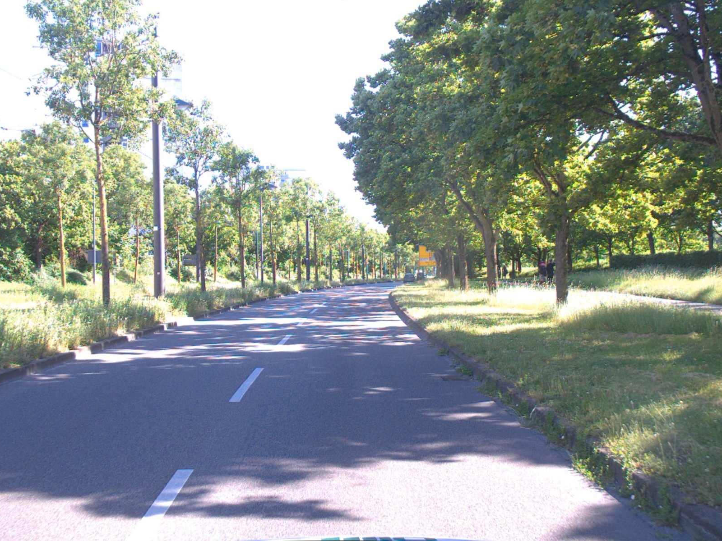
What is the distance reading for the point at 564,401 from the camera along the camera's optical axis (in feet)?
24.9

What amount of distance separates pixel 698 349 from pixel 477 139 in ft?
14.7

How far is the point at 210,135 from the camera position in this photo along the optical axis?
2732 cm

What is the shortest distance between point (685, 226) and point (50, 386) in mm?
11806

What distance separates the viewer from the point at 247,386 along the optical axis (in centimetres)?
968

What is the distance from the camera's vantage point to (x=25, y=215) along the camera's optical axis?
5938 centimetres

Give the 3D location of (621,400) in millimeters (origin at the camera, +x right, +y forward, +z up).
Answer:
(2580, 7302, -1228)

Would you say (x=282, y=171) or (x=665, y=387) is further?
(x=282, y=171)

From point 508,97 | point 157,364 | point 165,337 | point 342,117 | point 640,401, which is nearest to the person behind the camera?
point 640,401

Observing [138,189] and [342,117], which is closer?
[342,117]

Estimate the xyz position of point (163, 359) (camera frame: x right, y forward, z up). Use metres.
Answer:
(-3.39, 12.42, -1.47)

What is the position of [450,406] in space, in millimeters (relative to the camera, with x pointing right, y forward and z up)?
(1026, 8384, -1489)

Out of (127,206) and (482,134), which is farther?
(127,206)

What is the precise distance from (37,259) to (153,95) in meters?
54.8

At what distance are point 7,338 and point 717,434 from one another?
920 centimetres

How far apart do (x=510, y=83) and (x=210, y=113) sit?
65.9 ft

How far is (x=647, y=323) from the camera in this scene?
14.1 metres

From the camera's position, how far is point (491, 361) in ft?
36.2

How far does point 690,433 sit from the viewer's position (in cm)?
584

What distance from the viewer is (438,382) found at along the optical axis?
10214 millimetres

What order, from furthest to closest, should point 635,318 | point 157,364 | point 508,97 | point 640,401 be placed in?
point 635,318, point 157,364, point 508,97, point 640,401

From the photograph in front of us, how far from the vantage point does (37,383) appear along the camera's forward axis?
9640 millimetres

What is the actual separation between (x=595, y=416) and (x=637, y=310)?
9513 millimetres
